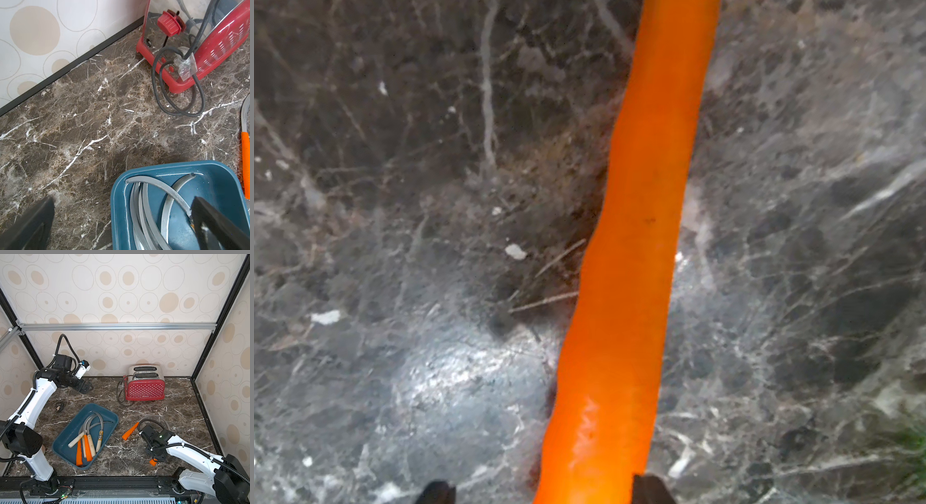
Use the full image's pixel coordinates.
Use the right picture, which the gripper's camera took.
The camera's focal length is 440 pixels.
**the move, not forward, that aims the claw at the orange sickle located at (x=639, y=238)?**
Move the gripper 2.1 centimeters to the right and 4.5 centimeters up.

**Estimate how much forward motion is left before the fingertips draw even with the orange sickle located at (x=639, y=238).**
2.8 centimeters more.

